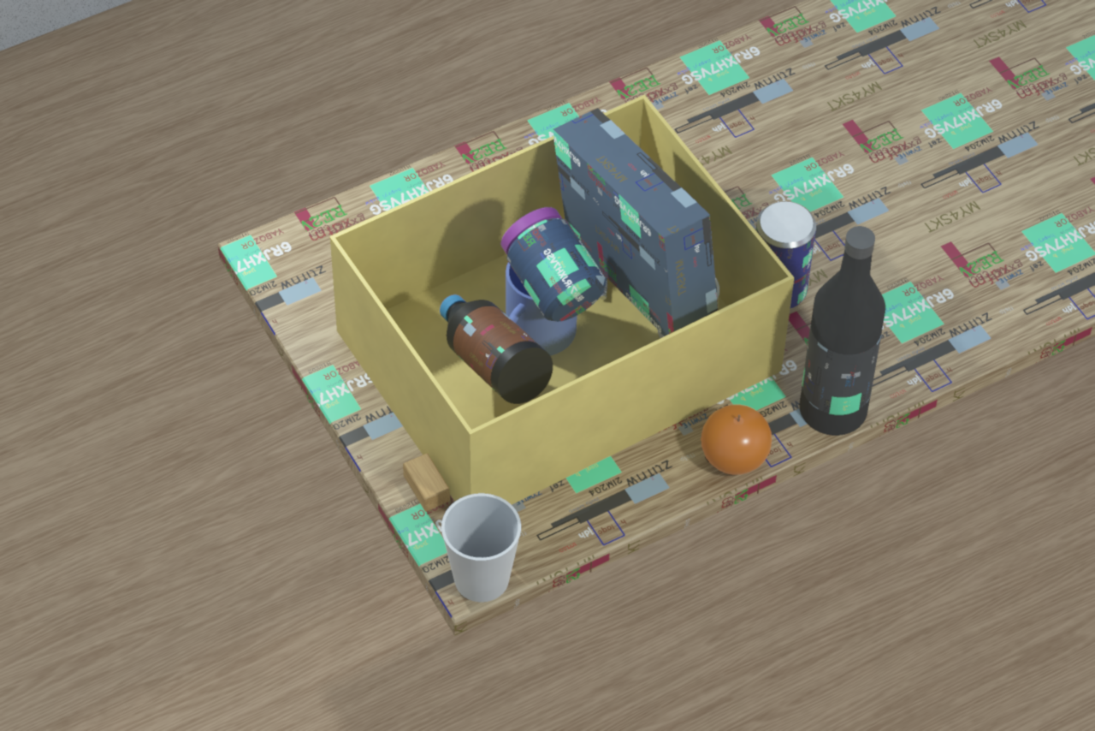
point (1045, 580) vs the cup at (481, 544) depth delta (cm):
105
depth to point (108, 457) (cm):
428
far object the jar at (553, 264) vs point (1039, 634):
point (1039, 634)
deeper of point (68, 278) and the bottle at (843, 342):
point (68, 278)
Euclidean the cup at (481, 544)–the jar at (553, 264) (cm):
31
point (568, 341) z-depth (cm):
329
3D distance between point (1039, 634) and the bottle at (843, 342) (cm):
116
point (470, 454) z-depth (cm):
306
